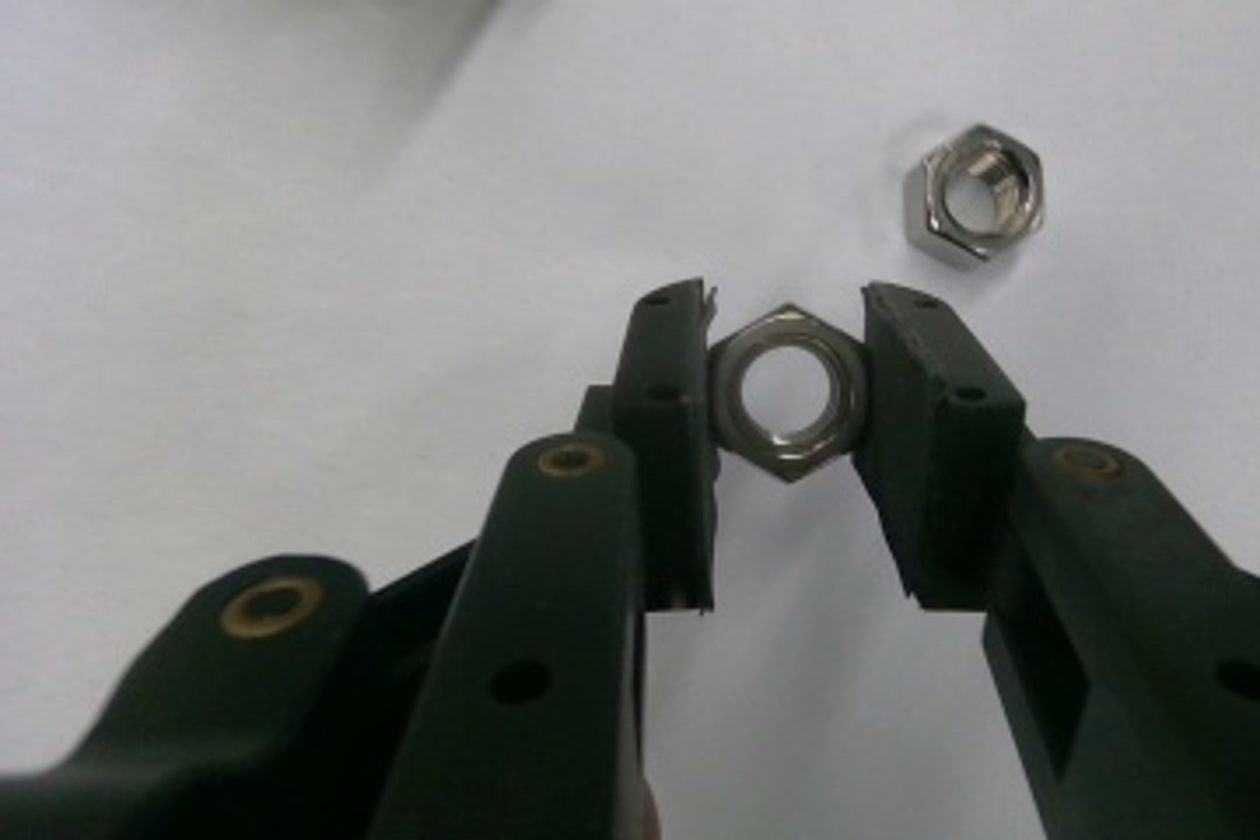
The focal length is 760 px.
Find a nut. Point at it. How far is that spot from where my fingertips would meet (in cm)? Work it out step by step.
Where the fingertips would meet: pixel (775, 387), depth ≈ 10.8 cm
Nut: pixel (981, 155), depth ≈ 12.9 cm
Forward = object depth − fingertip depth = 12.9 − 10.8 = 2.1 cm
Right of the fingertips ≈ 3.6 cm
Down from the fingertips ≈ -4.0 cm
Distance = √(forward² + right² + down²) = √(2.1² + 3.6² + (-4.0)²) = 5.8 cm
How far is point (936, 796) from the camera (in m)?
0.143
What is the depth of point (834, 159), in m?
0.137
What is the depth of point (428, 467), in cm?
13.4
